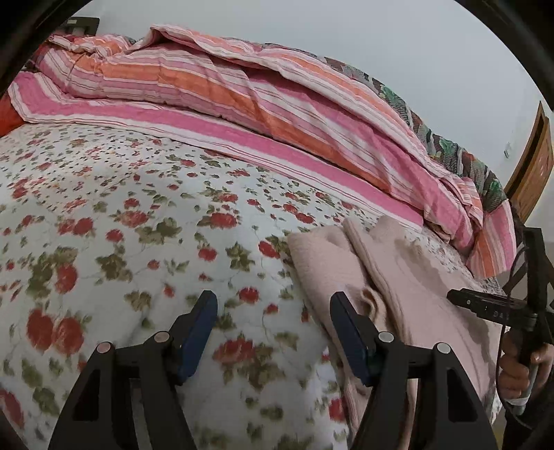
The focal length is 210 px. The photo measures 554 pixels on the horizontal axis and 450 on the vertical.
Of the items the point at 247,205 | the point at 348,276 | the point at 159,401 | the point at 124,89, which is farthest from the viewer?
the point at 124,89

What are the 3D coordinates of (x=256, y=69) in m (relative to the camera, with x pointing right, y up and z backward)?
(-0.031, 0.302, -0.284)

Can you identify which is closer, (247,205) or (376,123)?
(247,205)

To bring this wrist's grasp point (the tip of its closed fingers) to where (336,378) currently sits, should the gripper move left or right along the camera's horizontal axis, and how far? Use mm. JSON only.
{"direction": "right", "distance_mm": 38}

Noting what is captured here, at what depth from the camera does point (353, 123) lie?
33.7 centimetres

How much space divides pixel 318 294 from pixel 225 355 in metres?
0.072

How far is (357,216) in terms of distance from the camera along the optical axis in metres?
0.321

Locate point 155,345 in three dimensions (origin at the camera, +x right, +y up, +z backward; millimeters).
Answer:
(-45, -40, -66)

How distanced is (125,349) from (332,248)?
15.3 centimetres

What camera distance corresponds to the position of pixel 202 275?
0.124m

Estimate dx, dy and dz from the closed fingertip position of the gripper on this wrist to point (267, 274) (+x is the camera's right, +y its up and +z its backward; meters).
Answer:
(-0.004, 0.011, -0.016)

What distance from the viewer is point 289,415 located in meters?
0.079

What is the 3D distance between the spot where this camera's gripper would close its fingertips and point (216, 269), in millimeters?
40

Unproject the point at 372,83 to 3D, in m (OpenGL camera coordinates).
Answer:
(0.262, 0.415, -0.403)

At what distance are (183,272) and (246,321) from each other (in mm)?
48

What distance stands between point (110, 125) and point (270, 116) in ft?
0.897

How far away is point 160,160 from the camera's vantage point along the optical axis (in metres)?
0.204

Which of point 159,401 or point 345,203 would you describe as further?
point 345,203

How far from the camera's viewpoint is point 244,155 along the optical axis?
0.972 feet

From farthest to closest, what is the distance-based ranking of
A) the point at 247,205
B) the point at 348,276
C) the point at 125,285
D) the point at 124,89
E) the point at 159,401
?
the point at 124,89
the point at 247,205
the point at 348,276
the point at 125,285
the point at 159,401

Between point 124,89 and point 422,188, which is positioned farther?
point 422,188

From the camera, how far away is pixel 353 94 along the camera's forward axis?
1.035 ft

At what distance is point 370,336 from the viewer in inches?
2.91

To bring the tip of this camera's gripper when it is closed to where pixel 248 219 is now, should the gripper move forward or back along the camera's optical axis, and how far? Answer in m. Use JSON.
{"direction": "forward", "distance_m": 0.056}

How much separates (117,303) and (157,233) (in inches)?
2.37

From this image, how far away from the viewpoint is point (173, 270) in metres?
0.117

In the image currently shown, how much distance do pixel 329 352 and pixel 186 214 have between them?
145 millimetres
